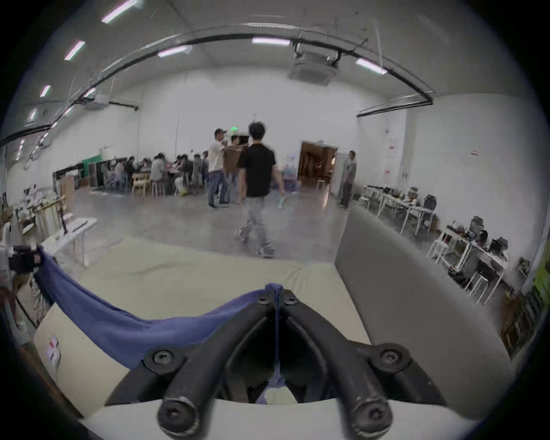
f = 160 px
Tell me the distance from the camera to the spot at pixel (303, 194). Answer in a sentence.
The spot at pixel (303, 194) sits about 6.06m away.
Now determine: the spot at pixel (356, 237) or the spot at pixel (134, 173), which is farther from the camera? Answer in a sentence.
The spot at pixel (134, 173) is farther.
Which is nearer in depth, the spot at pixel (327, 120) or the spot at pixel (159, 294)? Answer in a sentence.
I'd say the spot at pixel (159, 294).
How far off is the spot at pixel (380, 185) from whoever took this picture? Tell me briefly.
Depth: 6.61m.
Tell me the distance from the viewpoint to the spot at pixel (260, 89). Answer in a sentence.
Its depth is about 5.24m.
